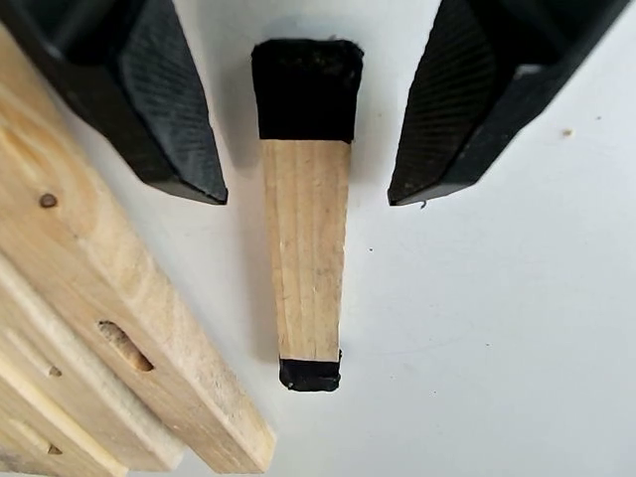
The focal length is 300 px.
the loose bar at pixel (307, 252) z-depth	4 inches
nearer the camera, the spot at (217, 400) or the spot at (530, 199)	The spot at (530, 199)
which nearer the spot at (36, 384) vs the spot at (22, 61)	The spot at (22, 61)
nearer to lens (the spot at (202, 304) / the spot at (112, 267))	The spot at (112, 267)
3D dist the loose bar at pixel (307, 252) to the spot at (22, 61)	4 inches
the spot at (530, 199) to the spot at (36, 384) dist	8 inches
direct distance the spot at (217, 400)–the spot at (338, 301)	3 inches
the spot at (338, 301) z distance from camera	4 inches
